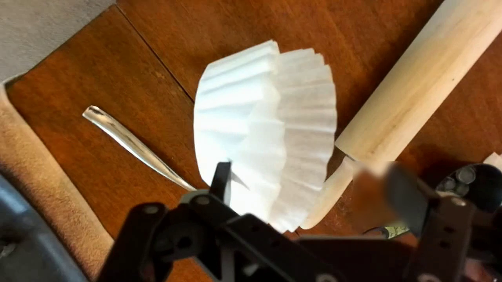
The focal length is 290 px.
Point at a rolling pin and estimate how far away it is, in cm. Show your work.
Location: (416, 90)
Endpoints: (374, 91), (420, 128)
Size in pixels = sqrt((420 - 374)^2 + (128 - 91)^2) = 59 px
Actual size ≈ 5.5 cm
Depth = focal length * actual size / size in pixels = 290 * 5.5 / 59 = 27.0 cm
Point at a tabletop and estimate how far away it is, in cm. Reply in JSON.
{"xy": [129, 67], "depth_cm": 27.8}
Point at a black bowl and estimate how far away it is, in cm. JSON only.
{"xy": [480, 189], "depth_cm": 33.6}
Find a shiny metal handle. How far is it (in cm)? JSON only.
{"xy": [137, 150], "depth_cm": 29.5}
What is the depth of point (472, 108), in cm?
33.4
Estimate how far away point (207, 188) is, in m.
0.32
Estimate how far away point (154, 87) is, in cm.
28.6
